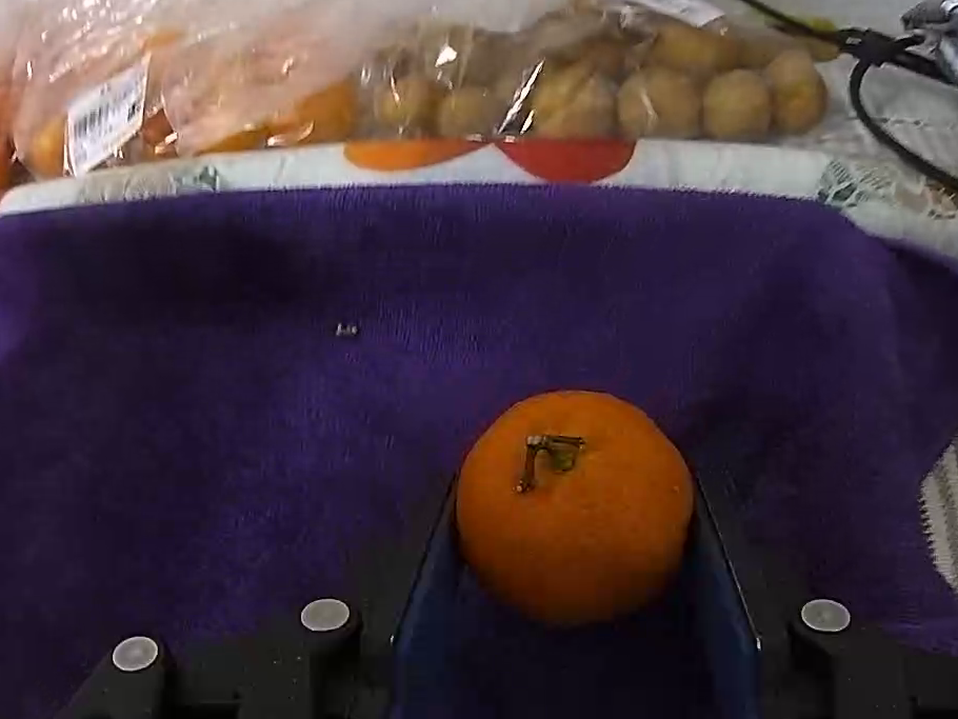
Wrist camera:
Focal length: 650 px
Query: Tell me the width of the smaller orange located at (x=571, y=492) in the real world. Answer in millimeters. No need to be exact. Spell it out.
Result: Thirty-nine millimetres.
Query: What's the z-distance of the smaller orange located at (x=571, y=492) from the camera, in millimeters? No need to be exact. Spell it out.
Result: Ninety-seven millimetres.
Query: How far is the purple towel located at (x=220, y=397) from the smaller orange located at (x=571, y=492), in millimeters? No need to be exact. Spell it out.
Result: One hundred nine millimetres.
